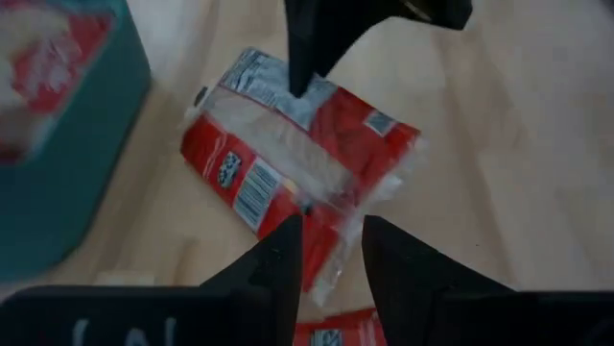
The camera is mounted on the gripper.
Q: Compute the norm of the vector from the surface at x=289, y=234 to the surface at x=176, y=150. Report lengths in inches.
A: 8.5
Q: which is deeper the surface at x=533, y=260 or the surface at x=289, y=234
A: surface at x=533, y=260
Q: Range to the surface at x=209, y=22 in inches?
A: 15.4
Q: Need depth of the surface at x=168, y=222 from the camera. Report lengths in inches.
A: 9.1
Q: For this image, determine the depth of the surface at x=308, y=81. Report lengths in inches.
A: 7.4
